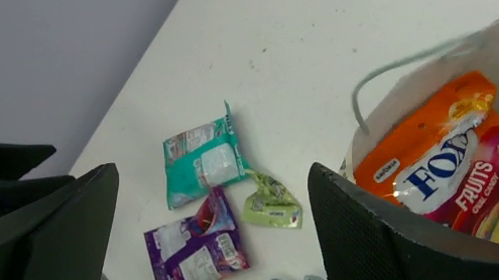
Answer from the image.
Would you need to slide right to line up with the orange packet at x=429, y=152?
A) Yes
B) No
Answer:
A
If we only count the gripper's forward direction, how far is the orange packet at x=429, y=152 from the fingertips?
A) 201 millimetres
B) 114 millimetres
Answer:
B
